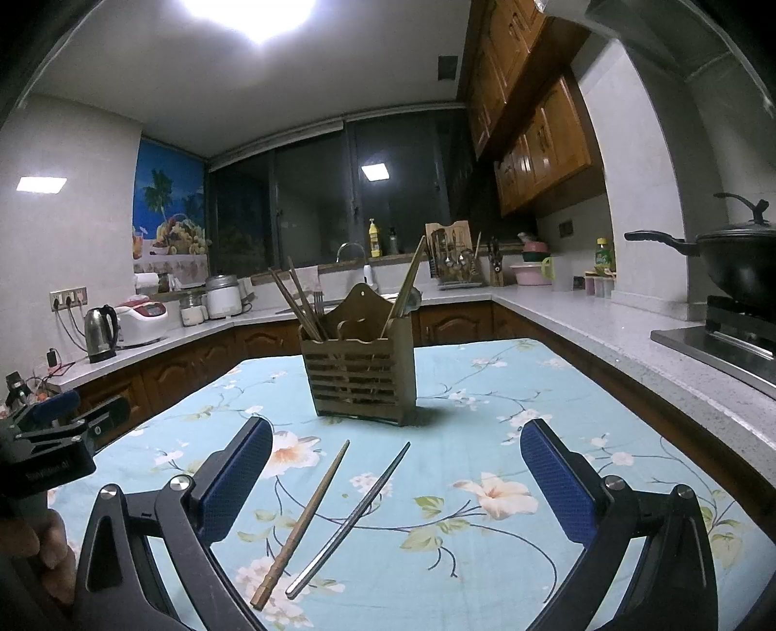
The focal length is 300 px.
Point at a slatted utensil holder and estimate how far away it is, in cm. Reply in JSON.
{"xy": [357, 377], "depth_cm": 38.9}
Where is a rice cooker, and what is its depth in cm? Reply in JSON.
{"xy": [222, 288], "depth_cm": 178.6}
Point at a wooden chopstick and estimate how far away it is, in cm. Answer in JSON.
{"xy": [273, 572], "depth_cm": 15.1}
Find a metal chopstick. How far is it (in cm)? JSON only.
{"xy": [332, 544], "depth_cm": 18.6}
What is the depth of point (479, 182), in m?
1.905
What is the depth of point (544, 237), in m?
1.806
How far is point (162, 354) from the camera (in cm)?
101.8
